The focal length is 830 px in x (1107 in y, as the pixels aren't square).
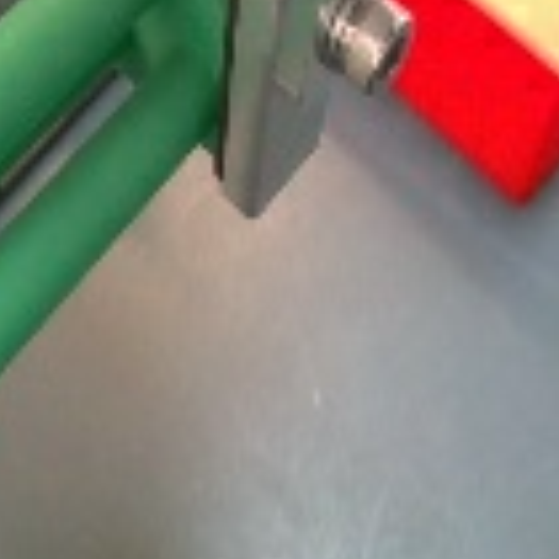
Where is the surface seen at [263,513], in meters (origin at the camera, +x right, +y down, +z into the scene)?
(-0.005, 0.051, 0.247)

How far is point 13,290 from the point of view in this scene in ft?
0.36

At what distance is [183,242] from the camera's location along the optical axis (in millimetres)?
285

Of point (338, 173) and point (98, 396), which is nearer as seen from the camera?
point (98, 396)

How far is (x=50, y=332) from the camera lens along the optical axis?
0.26 m

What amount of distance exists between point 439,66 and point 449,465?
4.16 inches

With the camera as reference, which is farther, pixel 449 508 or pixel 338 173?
pixel 338 173

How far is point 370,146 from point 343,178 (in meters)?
0.01

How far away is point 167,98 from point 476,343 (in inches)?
6.94

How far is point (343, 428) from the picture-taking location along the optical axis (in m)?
0.26

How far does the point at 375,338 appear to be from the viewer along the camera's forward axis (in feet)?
0.91

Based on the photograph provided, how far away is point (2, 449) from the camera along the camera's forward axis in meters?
0.24

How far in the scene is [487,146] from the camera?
302 mm

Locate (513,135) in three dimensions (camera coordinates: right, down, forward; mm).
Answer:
(76, -36, 291)

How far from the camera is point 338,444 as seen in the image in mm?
260

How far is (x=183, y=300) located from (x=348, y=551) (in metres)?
0.08

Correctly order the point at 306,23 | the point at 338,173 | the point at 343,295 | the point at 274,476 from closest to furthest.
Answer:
the point at 306,23, the point at 274,476, the point at 343,295, the point at 338,173

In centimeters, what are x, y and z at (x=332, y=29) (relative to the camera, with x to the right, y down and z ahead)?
(0.7, -2.5, 11.0)

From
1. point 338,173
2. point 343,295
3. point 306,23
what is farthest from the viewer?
point 338,173

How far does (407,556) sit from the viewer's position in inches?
9.73

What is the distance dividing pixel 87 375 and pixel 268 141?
0.516ft

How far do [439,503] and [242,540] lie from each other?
0.190 ft
